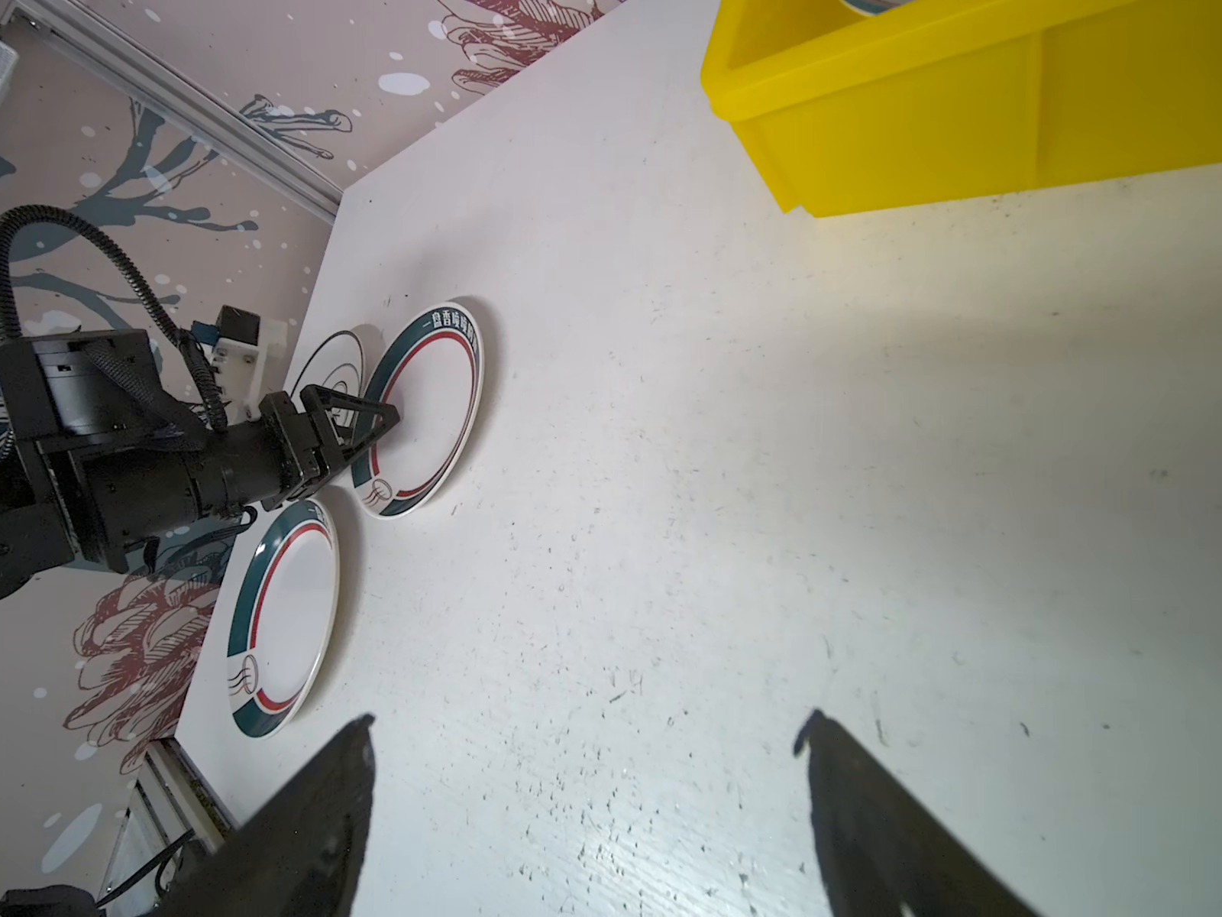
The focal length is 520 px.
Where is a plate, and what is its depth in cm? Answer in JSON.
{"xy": [428, 374], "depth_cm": 46.6}
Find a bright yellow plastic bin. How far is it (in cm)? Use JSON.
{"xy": [942, 100], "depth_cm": 18.0}
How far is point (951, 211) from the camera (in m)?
0.23
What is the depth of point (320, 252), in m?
0.80
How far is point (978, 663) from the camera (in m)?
0.18
